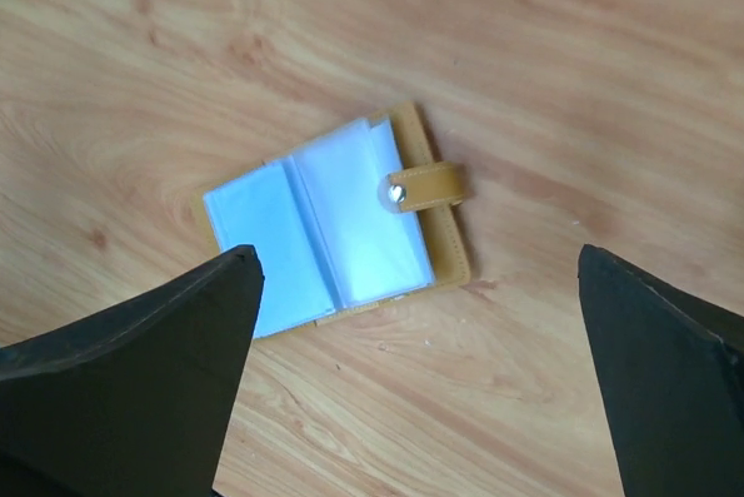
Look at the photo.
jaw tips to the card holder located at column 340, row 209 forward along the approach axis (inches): 4.1
